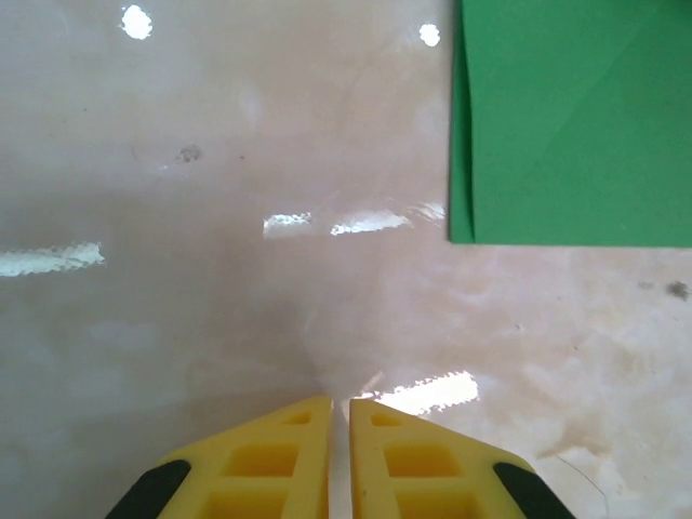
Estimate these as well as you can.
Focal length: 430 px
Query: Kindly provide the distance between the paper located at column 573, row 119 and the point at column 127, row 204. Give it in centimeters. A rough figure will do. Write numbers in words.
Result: Twelve centimetres.
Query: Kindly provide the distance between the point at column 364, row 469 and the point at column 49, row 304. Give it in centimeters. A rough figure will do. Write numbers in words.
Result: Seven centimetres.
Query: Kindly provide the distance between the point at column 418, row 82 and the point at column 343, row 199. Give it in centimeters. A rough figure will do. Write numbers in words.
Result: Three centimetres.
